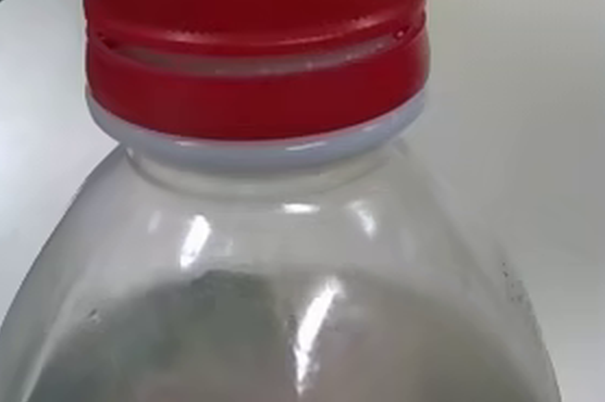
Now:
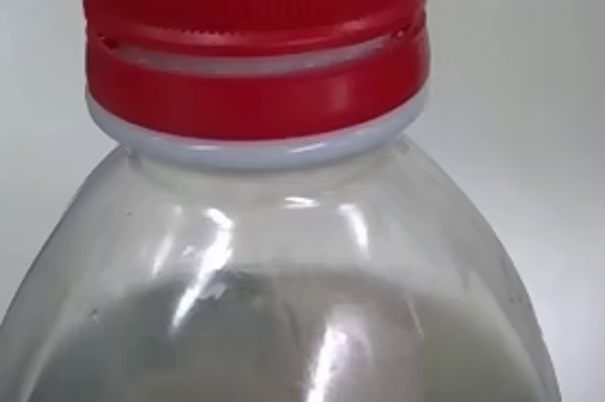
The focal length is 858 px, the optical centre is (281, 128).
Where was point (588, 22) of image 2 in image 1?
[560, 125]
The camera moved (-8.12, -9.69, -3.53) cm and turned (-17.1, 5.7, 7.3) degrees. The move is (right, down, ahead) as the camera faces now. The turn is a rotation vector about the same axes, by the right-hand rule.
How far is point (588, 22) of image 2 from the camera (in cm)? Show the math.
Match in image 1: (560, 125)
Lens distortion: small
With the camera's turn undone = (560, 125) rotated by (17.1, -5.7, -7.3) degrees = (461, -167)
Disparity in y = -167 − 22 = -189 px
Pixels from centre = -167 − 128 = -295 px
Depth = (focal length × move down − pixels from centre × move ahead) / disparity = (858 × (-9.69) − (-295) × (-3.53)) / (-189) = (-8314.02 − 1041.35) / (-189) = -9355.37 / (-189) = 49.5 cm
